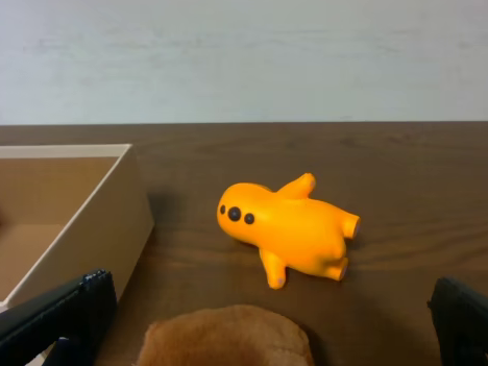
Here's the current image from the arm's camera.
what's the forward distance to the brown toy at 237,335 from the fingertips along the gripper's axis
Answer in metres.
It's 0.055 metres.
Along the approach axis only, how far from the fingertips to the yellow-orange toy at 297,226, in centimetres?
The yellow-orange toy at 297,226: 17.4 centimetres.
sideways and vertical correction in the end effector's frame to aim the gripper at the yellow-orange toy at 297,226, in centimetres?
Go 2.2 centimetres right and 8.8 centimetres down.
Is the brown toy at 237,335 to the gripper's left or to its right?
For the brown toy at 237,335, it's left.
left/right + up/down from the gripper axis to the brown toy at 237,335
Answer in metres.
The gripper should go 0.018 metres left and 0.079 metres down.
